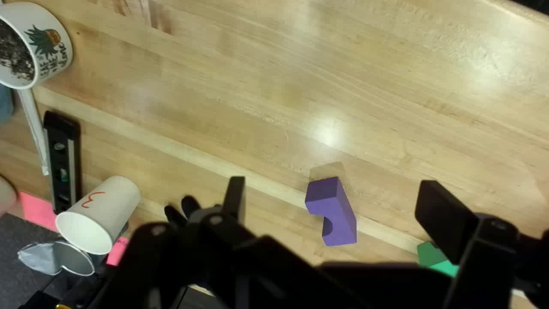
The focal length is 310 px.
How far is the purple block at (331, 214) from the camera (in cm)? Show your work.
Physical span ~ 8.5 cm
Opposite edges: (317, 179), (343, 244)
Span in pixels = sqrt((343 - 317)**2 + (244 - 179)**2) = 70 px
Depth = focal length * physical span / span in pixels = 310 * 8.5 / 70 = 37.6 cm
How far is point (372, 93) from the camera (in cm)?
30.9
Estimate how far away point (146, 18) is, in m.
0.320
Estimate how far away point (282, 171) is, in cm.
39.1
